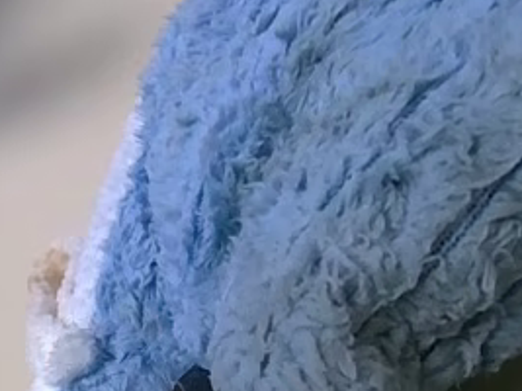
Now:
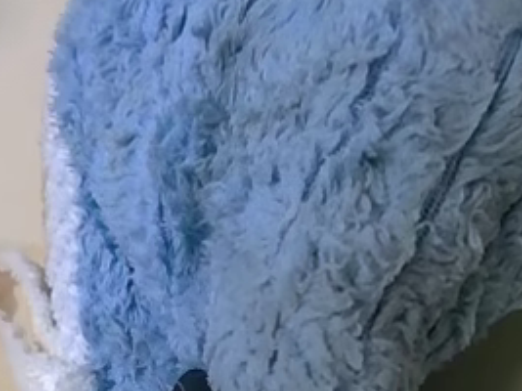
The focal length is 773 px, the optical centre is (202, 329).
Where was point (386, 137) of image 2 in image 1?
moved
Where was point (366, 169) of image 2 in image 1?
moved
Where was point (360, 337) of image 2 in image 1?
moved
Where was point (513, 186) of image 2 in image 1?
moved
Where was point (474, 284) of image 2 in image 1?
moved
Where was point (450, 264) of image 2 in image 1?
moved
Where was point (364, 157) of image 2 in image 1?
moved
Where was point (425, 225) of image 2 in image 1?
moved
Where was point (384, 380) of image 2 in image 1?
moved
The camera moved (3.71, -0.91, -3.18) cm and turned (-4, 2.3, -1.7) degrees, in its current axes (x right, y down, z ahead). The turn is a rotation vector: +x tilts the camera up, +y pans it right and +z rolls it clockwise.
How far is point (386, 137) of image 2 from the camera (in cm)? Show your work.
Same point in image 1: it moved, so can't triangulate
Estimated depth ≈ 9.8 cm
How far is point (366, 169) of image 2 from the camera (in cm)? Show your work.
Same point in image 1: it moved, so can't triangulate
Estimated depth ≈ 9.7 cm
